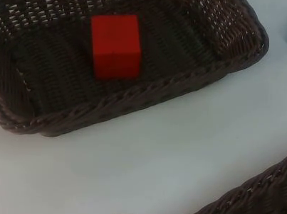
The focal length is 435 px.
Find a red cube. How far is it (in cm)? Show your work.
Location: (117, 46)
Endpoints: (115, 15), (117, 78)
Span in pixels = √((117 - 115)² + (78 - 15)²) = 63 px
Real span ≈ 6.8 cm
Distance from the camera = focal length × real span / span in pixels = 435 × 6.8 / 63 = 47.0 cm
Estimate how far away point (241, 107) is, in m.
0.501
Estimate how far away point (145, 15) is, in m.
0.543
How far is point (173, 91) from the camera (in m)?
0.452
